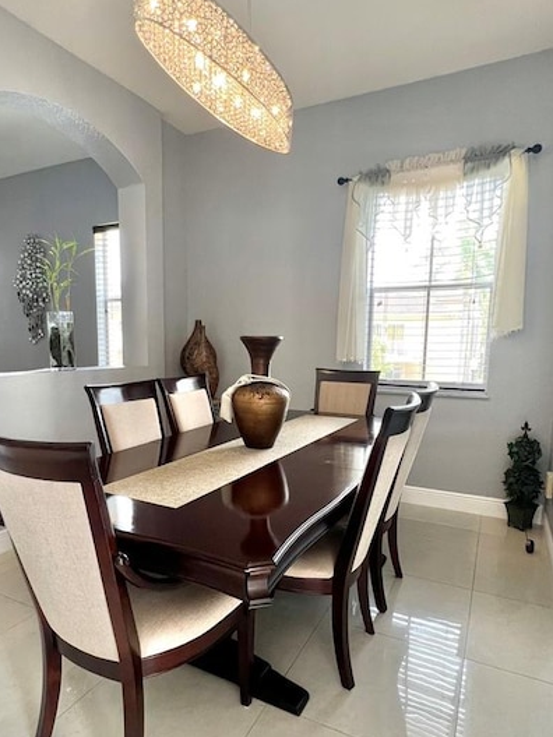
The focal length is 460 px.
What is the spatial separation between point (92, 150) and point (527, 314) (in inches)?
126

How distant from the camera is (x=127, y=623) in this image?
104cm

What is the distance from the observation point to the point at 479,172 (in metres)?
3.18

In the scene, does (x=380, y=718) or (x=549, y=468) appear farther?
(x=549, y=468)

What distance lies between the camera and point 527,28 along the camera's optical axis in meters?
2.86

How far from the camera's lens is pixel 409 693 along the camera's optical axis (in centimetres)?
157

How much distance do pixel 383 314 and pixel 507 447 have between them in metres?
1.24

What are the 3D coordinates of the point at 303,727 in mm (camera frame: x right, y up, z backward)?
(81, -1151, -1393)

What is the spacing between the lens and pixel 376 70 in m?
3.24

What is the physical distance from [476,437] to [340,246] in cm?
171

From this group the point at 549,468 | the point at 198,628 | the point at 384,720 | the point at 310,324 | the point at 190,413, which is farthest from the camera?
the point at 310,324

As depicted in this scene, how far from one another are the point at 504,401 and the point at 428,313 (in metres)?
0.78

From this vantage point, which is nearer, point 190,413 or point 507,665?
point 507,665

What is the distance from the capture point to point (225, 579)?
992 millimetres

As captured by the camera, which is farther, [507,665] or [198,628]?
[507,665]

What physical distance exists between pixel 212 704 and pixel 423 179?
3261 mm

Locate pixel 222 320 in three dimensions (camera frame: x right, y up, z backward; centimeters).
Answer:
(-50, 40, -408)

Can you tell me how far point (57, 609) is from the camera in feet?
3.65

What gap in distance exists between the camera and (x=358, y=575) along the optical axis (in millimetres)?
1671

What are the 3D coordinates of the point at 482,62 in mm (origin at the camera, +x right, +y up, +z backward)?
(1275, 1914, -3182)

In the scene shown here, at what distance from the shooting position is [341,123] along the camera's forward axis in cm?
360

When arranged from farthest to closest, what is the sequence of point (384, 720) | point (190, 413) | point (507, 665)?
1. point (190, 413)
2. point (507, 665)
3. point (384, 720)

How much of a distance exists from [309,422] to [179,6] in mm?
1880
